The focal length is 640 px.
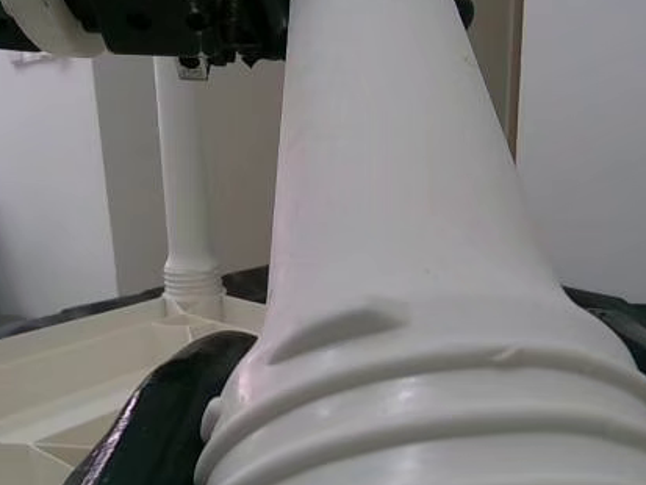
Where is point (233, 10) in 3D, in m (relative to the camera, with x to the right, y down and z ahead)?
(-0.021, -0.054, 0.151)

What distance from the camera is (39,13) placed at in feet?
0.47

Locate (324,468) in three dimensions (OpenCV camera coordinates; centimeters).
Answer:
(0.0, 2.1, 5.7)

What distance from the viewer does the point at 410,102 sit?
78 millimetres

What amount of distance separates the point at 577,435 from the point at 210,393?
39 mm

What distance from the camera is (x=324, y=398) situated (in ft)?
0.20

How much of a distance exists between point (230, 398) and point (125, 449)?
12mm

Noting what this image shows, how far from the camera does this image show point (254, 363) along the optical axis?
0.07m

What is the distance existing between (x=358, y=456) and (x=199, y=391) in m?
0.02

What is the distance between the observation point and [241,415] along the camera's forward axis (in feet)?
0.20

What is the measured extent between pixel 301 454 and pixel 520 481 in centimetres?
2.0

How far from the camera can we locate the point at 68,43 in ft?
0.48

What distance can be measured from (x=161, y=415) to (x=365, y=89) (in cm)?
4.6

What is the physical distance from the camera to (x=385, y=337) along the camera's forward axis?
0.06 meters

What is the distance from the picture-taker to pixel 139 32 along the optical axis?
141mm

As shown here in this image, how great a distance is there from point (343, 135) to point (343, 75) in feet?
0.04

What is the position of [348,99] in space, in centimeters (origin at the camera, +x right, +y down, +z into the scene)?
(0.3, -1.8, 8.1)

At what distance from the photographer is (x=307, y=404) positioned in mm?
61
